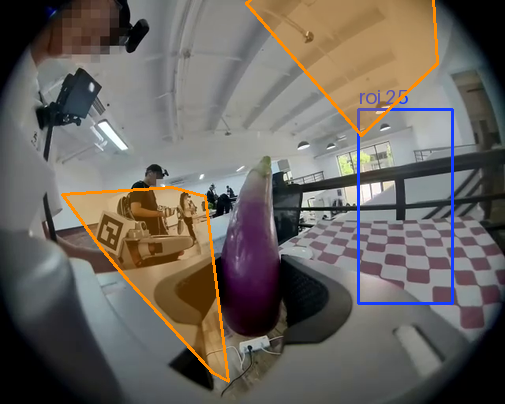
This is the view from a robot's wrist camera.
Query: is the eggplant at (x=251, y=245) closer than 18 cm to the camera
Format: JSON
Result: {"answer": true}
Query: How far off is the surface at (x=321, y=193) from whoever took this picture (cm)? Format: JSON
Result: {"answer_cm": 568}
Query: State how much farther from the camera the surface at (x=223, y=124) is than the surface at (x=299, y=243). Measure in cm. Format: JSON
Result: {"answer_cm": 310}
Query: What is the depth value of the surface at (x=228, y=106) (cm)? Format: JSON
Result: {"answer_cm": 304}
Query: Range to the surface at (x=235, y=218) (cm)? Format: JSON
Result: {"answer_cm": 9}
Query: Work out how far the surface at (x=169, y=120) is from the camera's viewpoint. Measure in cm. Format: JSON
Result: {"answer_cm": 238}
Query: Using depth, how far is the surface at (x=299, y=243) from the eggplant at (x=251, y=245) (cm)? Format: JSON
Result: {"answer_cm": 66}
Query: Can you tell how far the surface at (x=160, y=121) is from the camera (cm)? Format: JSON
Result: {"answer_cm": 242}
